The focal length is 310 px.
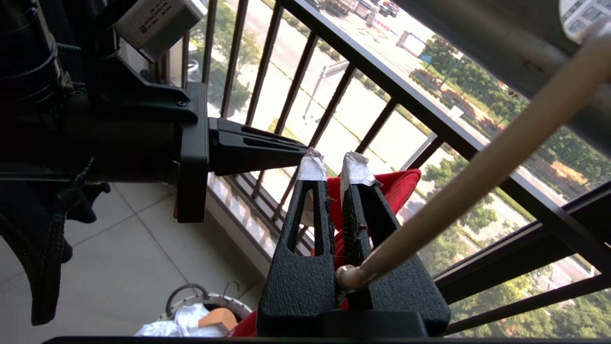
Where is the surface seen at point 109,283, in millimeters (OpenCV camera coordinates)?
(-638, 377, 1047)

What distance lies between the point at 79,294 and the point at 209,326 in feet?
1.718

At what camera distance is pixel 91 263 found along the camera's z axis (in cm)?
107.3

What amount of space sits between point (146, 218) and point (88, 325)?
37.2 cm

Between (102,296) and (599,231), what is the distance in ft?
4.210

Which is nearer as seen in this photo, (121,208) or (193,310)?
(193,310)

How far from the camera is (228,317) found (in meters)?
0.863

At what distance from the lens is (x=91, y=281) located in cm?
104.6

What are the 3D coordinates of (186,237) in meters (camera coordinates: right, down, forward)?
(-0.415, 0.240, 1.144)

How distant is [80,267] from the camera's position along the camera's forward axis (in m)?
1.064

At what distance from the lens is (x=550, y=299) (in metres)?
0.543

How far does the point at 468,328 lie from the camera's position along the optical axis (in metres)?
0.684

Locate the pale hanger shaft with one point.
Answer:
(477,186)

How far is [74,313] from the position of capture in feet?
3.271

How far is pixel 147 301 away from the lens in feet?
3.378

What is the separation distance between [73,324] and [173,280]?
0.309 m

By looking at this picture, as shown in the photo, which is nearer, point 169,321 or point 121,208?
point 169,321
